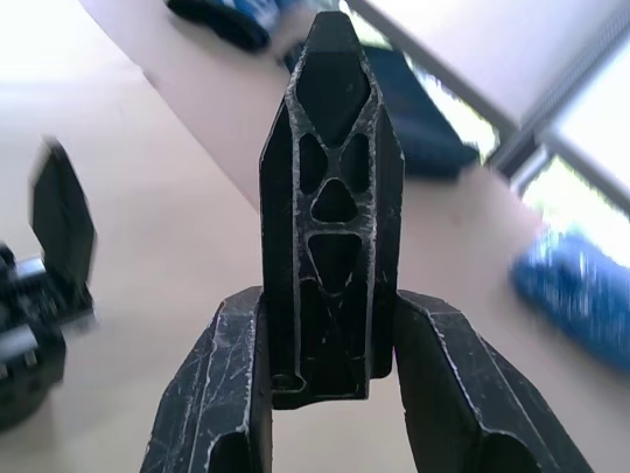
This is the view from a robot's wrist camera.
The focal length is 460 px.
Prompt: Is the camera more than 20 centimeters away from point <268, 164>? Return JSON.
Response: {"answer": false}

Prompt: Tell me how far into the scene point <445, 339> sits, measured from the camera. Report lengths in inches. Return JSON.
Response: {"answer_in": 2.8}

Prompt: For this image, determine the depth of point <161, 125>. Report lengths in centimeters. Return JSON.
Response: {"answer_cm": 38.8}

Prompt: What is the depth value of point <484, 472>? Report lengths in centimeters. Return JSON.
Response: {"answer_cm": 6.1}

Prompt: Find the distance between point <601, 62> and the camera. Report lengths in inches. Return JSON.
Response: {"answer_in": 26.3}

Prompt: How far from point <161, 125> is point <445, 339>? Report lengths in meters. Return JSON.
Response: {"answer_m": 0.367}

